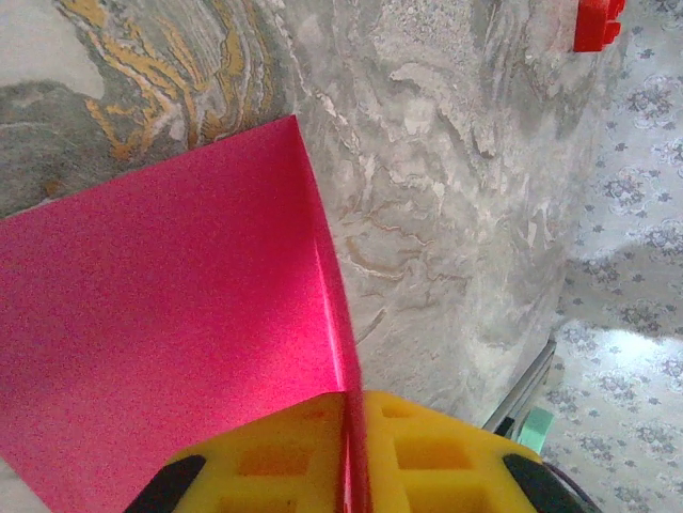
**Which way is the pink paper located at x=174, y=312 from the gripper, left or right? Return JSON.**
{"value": "left"}

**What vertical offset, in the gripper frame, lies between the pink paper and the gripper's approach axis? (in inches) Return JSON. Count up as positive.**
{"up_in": 0.6}

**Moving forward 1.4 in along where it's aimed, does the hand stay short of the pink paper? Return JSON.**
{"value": false}

